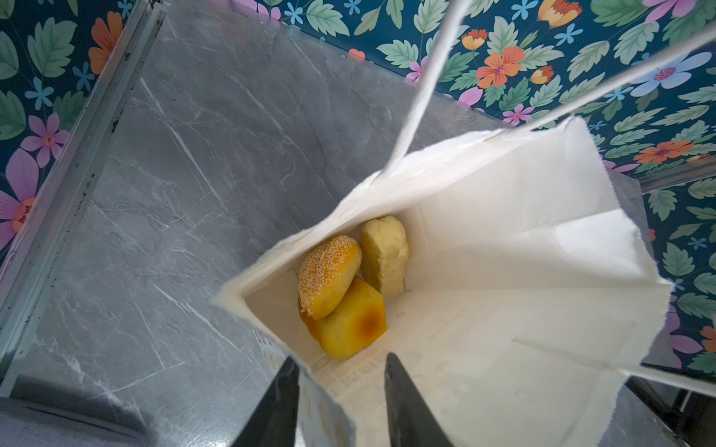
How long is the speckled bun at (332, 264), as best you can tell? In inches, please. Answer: 3.3 inches.
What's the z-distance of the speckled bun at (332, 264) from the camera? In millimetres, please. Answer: 249 millimetres.
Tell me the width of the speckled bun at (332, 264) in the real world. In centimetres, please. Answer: 5.0 centimetres.
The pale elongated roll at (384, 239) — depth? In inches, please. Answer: 11.1 inches.
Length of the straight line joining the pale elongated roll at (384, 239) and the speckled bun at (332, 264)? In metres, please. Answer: 0.069 metres.
